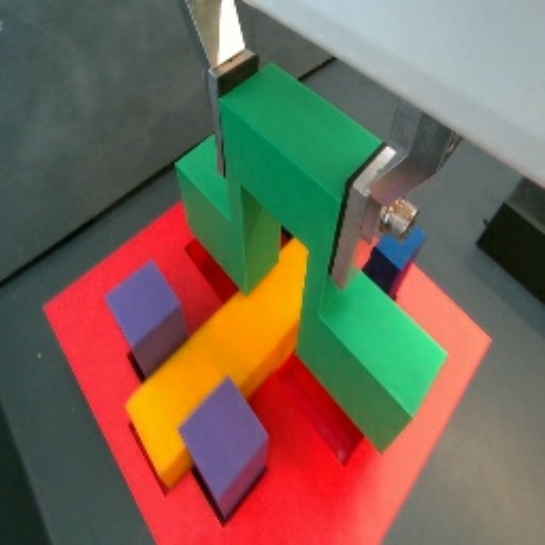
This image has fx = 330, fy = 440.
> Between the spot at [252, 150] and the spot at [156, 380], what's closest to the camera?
The spot at [252, 150]
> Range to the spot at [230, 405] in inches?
Roughly 6.2 inches
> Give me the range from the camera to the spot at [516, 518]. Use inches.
Roughly 9.4 inches
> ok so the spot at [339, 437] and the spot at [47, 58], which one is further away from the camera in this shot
The spot at [47, 58]
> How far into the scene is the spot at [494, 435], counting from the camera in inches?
Roughly 10.4 inches
